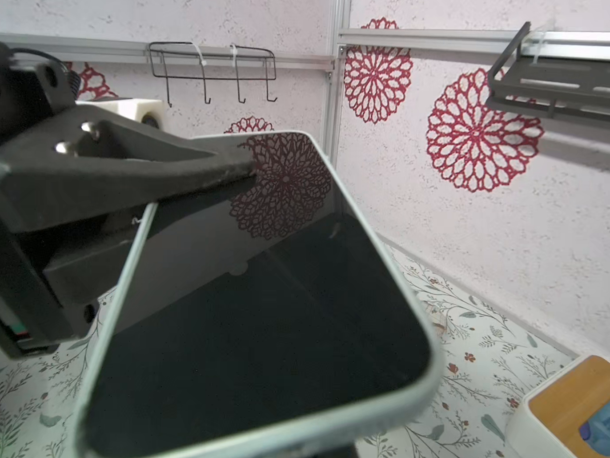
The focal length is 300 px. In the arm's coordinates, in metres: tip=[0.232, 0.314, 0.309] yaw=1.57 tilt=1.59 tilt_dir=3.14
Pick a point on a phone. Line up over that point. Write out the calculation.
Phone: pixel (262, 332)
Where the gripper would land: (313, 392)
Error right in the picture ≈ -0.013 m
Error up in the picture ≈ -0.013 m, ignoring height (the point only appears above the landing spot because of the viewpoint)
Picture right, in the arm's axes = (cos(yaw), sin(yaw)) = (cos(1.57), sin(1.57)) = (0.001, 1.000)
Picture up, in the arm's axes = (-sin(yaw), cos(yaw)) = (-1.000, 0.001)
Move = error right × picture right + error up × picture up = -0.013 × (0.001, 1.000) + (-0.013) × (-1.000, 0.001) = (0.013, -0.013) m
Goal = tip + move = (0.232, 0.314) + (0.013, -0.013) = (0.245, 0.301) m
Length of the move = √(0.013² + (-0.013)²) = 0.018 m
Lined up to begin with (within 0.02 m)? 0.018 < 0.02, so yes
